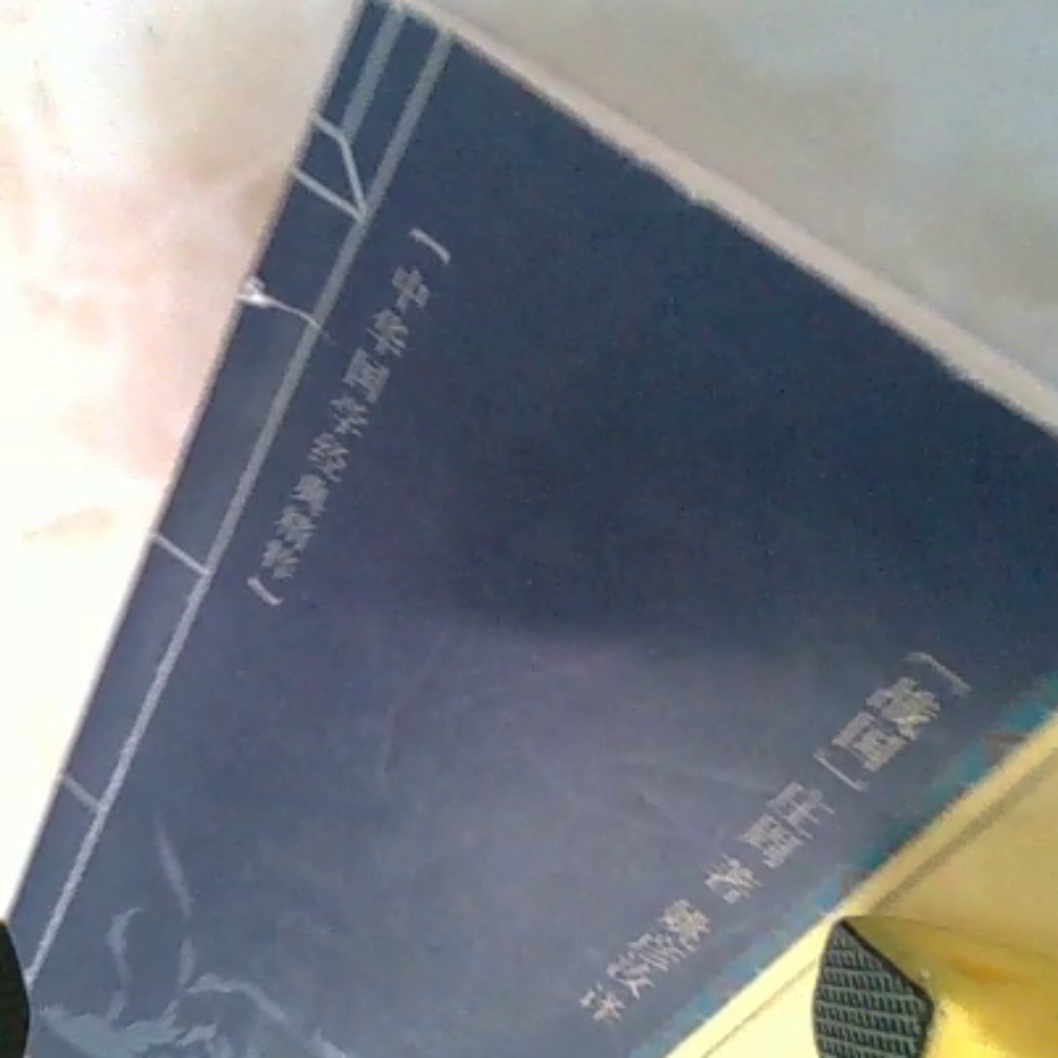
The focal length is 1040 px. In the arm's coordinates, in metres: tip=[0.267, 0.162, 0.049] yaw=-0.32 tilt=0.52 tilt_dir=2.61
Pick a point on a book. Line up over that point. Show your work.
Book: pixel (611, 582)
Spot straight below the gripper: (536, 829)
Offset right in the picture ~ 0.007 m
Offset up in the picture ~ 0.031 m
Picture right, in the arm's axes = (cos(yaw), sin(yaw)) = (cos(-0.32), sin(-0.32)) = (0.949, -0.315)
Picture up, in the arm's axes = (-sin(yaw), cos(yaw)) = (0.315, 0.949)
Move = offset right * picture right + offset up * picture up = 0.007 * (0.949, -0.315) + 0.031 * (0.315, 0.949) = (0.016, 0.027) m
Goal = tip + move = (0.267, 0.162) + (0.016, 0.027) = (0.283, 0.189) m
Length of the move = sqrt(0.016**2 + 0.027**2) = 0.031 m
Already lined up (within 0.02 m)? 0.031 >= 0.02, so no
